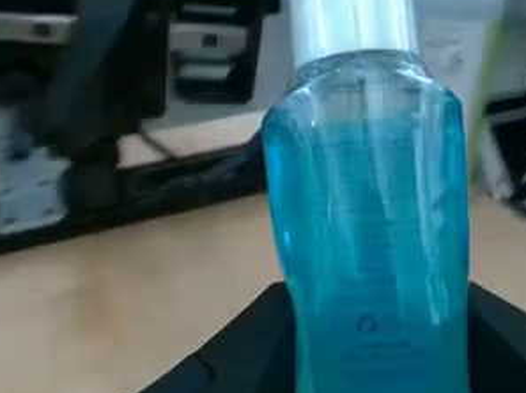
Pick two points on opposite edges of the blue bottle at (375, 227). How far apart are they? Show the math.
Real span: about 3.3 cm
Edge pixels: (274, 233), (466, 223)
Span in pixels = sqrt((466 - 274)^2 + (233 - 223)^2) = 192 px
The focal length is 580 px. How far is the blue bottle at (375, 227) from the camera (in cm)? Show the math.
Depth = focal length * real span / span in pixels = 580 * 3.3 / 192 = 10.0 cm
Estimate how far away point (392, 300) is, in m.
0.091
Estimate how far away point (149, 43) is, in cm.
20.9
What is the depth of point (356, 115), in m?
0.093
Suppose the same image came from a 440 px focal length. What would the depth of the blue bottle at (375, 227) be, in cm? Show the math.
Depth = focal length * real span / span in pixels = 440 * 3.3 / 192 = 7.6 cm
